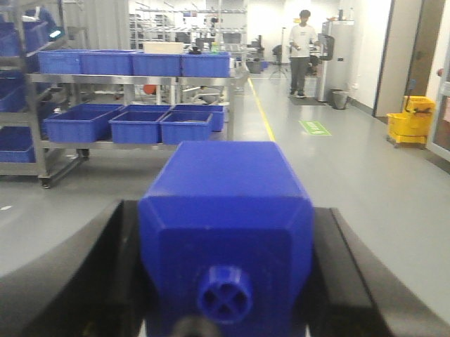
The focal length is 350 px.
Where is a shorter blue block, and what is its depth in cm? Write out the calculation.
Location: (226, 210)
Edge pixels: (140, 239), (312, 239)
Apparent span = 312 - 140 = 172 px
Physical span ≈ 4.1 cm
Distance from the camera = focal length * physical span / apparent span = 350 * 4.1 / 172 = 8.3 cm
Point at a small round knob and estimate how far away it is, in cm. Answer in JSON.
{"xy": [226, 295], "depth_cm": 7.5}
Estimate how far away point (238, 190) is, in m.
0.087
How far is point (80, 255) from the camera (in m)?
0.075
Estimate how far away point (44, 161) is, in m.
2.609
